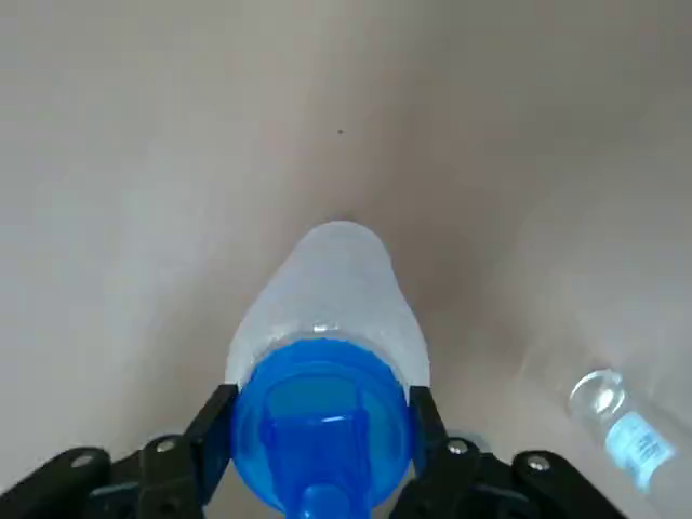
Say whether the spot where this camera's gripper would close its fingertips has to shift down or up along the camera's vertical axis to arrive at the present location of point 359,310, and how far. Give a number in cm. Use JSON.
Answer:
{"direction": "up", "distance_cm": 3.2}

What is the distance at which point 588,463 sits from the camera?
1.422ft

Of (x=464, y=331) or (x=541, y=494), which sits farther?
(x=464, y=331)

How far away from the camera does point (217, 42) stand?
1.153 ft

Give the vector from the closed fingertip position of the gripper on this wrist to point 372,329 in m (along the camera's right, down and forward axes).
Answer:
(0.018, -0.026, 0.008)

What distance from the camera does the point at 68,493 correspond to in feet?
0.29

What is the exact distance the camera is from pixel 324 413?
0.414 feet

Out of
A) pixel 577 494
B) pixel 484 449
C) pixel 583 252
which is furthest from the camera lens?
pixel 484 449

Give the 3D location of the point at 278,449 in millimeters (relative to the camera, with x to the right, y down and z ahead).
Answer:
(-21, 55, 124)

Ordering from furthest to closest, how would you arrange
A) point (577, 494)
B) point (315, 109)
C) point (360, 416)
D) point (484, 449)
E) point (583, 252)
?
point (484, 449)
point (583, 252)
point (315, 109)
point (360, 416)
point (577, 494)

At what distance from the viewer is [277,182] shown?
37.5 centimetres

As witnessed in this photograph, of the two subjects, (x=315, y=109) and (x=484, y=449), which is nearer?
(x=315, y=109)

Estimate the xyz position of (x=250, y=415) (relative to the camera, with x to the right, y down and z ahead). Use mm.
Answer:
(-31, 48, 133)

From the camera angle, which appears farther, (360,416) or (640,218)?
(640,218)

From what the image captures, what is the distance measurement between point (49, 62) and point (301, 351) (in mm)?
380

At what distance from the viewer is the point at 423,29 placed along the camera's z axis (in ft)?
1.14

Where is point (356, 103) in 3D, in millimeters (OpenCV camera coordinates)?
(7, -140, 361)

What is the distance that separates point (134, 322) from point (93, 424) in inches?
4.81

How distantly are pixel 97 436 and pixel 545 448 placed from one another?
0.46 meters

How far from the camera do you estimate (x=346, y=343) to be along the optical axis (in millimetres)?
143

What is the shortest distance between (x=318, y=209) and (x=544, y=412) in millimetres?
304

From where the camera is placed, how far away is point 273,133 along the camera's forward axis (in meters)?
0.37

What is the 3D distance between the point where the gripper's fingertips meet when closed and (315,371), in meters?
0.03

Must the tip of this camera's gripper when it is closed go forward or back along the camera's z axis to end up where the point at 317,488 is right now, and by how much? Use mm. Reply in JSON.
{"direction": "back", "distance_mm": 39}

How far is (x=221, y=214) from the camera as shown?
0.38 m

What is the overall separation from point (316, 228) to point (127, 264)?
0.18m

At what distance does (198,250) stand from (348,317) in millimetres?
266
